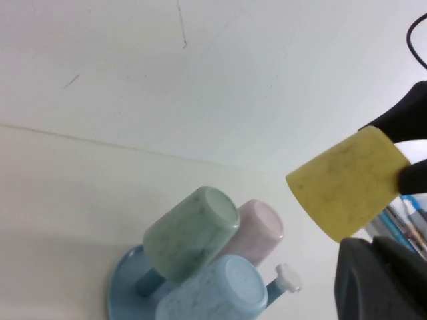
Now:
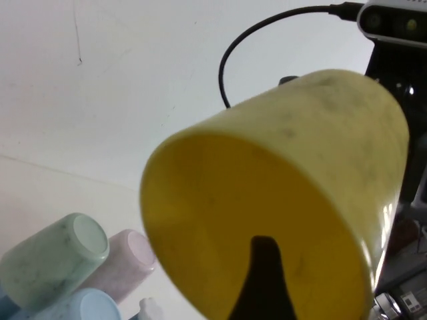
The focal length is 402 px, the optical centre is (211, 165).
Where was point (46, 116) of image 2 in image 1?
[159, 103]
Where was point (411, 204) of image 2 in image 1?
out of view
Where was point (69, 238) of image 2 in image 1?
[203, 209]
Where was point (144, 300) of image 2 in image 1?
[280, 265]
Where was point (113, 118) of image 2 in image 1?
[219, 97]
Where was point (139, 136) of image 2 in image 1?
[244, 112]
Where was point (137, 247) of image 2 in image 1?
[264, 216]
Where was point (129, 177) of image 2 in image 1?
[237, 155]
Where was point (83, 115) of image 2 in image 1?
[191, 97]
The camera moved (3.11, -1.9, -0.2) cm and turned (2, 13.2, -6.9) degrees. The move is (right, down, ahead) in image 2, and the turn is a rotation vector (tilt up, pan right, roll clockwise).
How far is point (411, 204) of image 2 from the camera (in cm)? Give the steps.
Match in image 1: out of view, so can't triangulate
Depth by eye ≈ 20.2 cm
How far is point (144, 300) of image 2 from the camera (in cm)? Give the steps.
Match in image 1: (280, 265)
Lens distortion: small
Corrected for the turn = (280, 265) rotated by (-2, -13.2, 6.9) degrees = (174, 281)
Parallax in x = 174 - 144 = 30 px
Pixels from centre = 174 - 211 = -37 px
Depth = (focal length × move right - pixels from centre × move ahead) / parallax = (402 × 3.11 - (-37) × (-0.2)) / 30 = (1250.22 - 7.4) / 30 = 1242.82 / 30 = 41.4 cm
